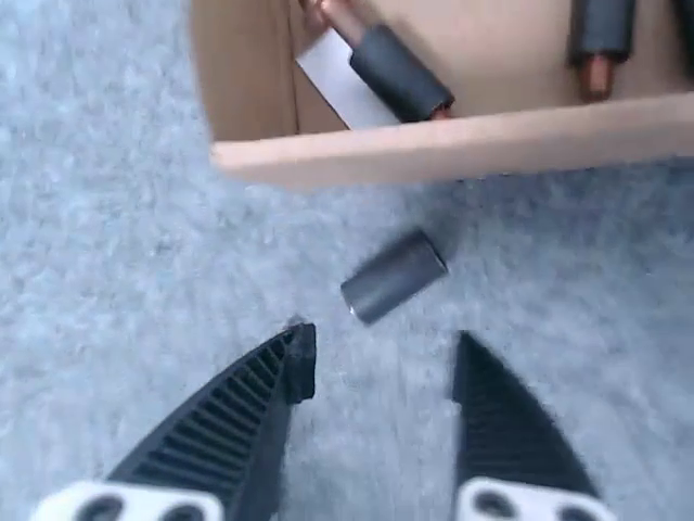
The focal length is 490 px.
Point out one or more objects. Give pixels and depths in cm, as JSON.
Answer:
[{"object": "loose dark sleeve", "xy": [393, 277], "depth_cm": 16.1}, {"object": "cardboard box", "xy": [455, 147], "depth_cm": 10.9}]

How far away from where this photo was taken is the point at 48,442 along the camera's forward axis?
21.3 cm

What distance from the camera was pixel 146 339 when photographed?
20.0cm

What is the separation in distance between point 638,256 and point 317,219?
0.360ft

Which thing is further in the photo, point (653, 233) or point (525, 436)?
point (653, 233)

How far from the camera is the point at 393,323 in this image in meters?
0.178

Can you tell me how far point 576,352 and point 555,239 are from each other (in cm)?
3.8

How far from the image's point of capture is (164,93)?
0.196 meters

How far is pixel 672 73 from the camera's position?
0.154 metres

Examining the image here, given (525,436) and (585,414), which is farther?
(585,414)

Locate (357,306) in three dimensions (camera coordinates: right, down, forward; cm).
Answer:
(0.0, 1.5, 16.4)

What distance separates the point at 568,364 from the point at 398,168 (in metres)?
0.089

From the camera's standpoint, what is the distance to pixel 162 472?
0.080 meters

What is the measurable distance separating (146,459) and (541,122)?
97 millimetres

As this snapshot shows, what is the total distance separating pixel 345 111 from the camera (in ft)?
0.579

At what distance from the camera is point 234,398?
10.0 cm

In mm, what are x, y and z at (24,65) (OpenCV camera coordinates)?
(-143, -84, 210)
